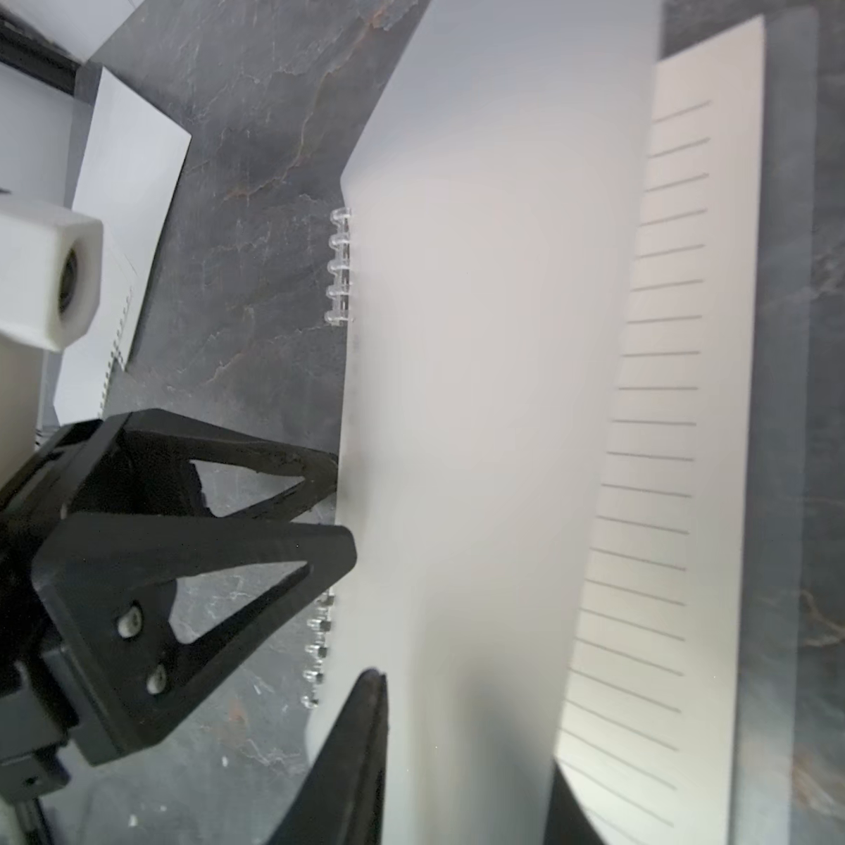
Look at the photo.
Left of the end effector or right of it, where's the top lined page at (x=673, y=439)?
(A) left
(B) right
(B)
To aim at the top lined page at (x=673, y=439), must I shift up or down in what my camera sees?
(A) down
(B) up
(B)
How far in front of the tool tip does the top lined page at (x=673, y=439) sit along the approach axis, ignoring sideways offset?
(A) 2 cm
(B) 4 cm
(B)
